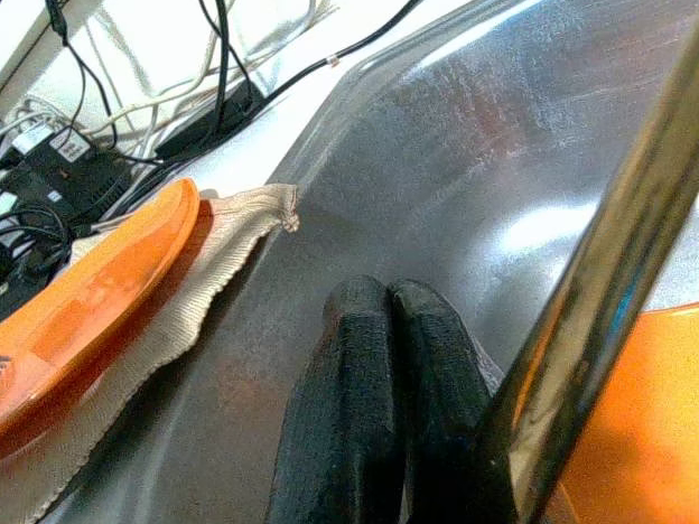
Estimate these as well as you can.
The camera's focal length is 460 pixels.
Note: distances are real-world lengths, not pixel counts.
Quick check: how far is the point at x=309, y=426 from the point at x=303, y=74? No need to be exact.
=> 17 in.
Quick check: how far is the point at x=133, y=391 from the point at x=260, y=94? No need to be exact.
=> 16 in.
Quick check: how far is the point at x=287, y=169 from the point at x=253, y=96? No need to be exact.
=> 9 in.
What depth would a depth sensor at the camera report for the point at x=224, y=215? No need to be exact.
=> 10 in.
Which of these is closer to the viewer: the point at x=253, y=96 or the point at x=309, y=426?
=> The point at x=309, y=426.
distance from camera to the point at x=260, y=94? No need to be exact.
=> 19 in.
